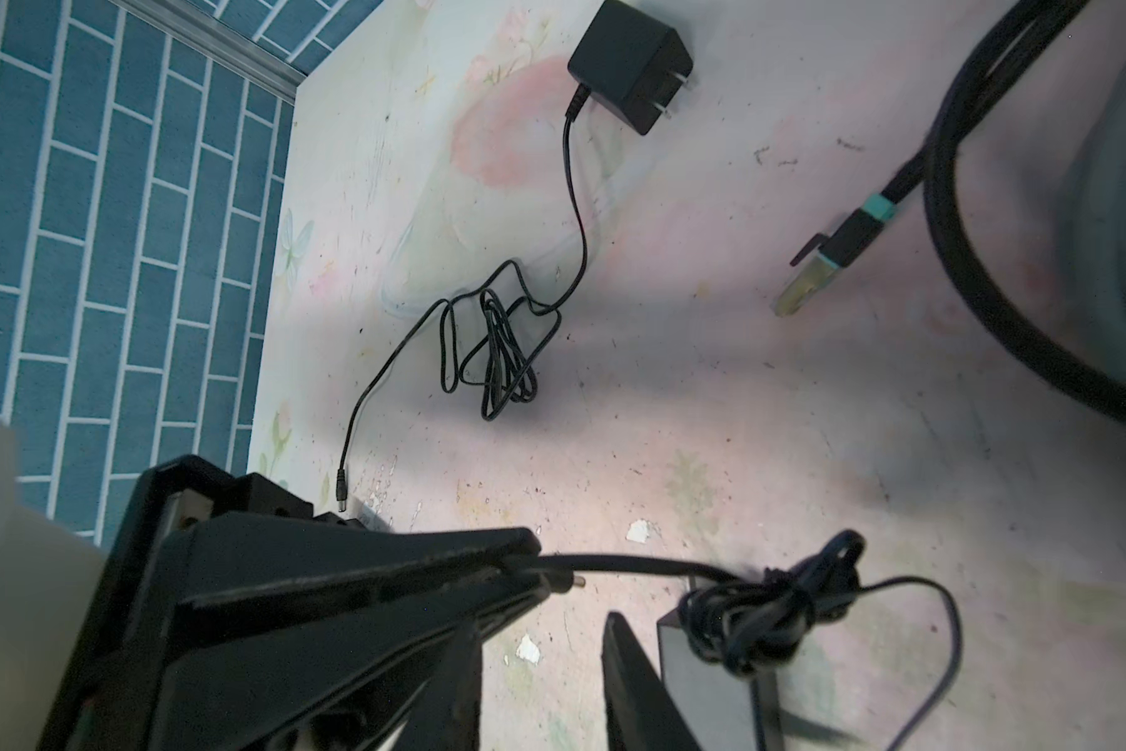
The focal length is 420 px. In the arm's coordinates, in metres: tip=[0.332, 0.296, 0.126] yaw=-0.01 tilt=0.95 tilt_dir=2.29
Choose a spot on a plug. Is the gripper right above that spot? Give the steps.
Plug: at (632, 61)
Where the gripper would land: (712, 561)
Gap right in the image ~ -0.007 m
Gap up in the image ~ 0.206 m
Image right, in the arm's axes = (cos(yaw), sin(yaw)) = (cos(-0.01), sin(-0.01)) = (1.000, -0.010)
Image up, in the arm's axes = (-sin(yaw), cos(yaw)) = (0.010, 1.000)
Move = gap right * image right + gap up * image up = -0.007 * (1.000, -0.010) + 0.206 * (0.010, 1.000) = (-0.005, 0.206) m
Goal = tip + move = (0.332, 0.296) + (-0.005, 0.206) = (0.327, 0.502) m
Distance to move = sqrt((-0.005)**2 + 0.206**2) = 0.206 m
Lined up (within 0.02 m)? 0.206 >= 0.02, so no
